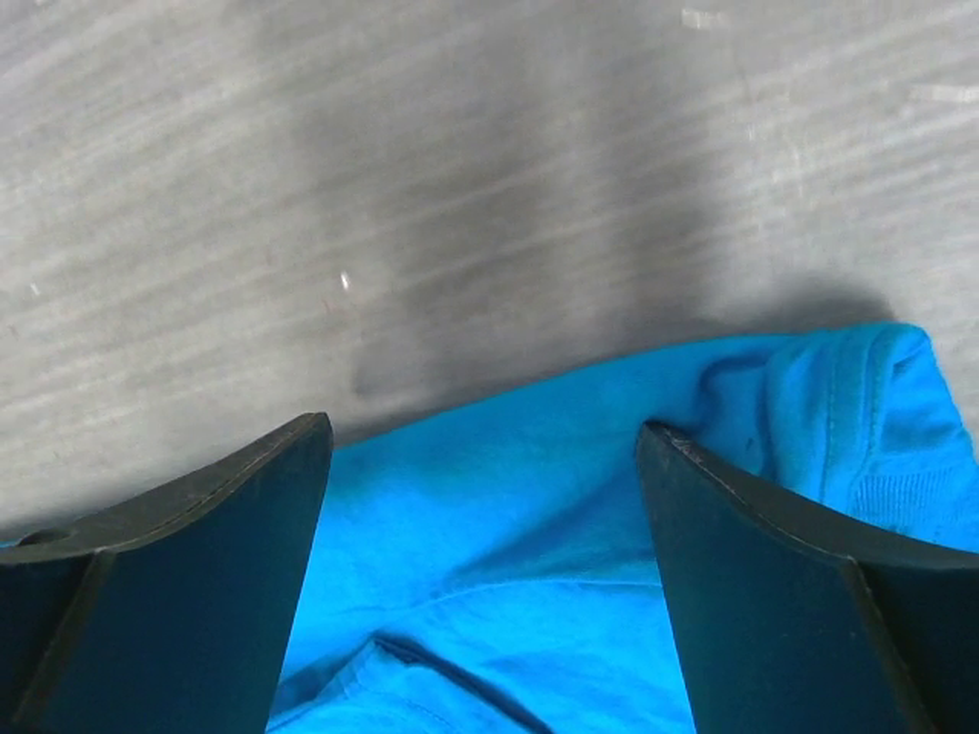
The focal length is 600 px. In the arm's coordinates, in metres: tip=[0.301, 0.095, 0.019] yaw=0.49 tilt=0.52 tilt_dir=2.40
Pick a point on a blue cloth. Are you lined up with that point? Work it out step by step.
Blue cloth: at (484, 595)
Spot straight below the gripper: (482, 433)
Offset right in the image ≈ 0.002 m
Offset up in the image ≈ -0.047 m
Image right, in the arm's axes = (cos(yaw), sin(yaw)) = (cos(0.49), sin(0.49)) = (0.882, 0.471)
Image up, in the arm's axes = (-sin(yaw), cos(yaw)) = (-0.471, 0.882)
Move = offset right · image right + offset up · image up = 0.002 · (0.882, 0.471) + (-0.047) · (-0.471, 0.882) = (0.024, -0.041) m
New position = tip + move = (0.301, 0.095) + (0.024, -0.041) = (0.325, 0.054) m
Distance to move = √(0.024² + (-0.041)²) = 0.048 m
Lined up (within 0.02 m)? 0.048 ≥ 0.02, so no
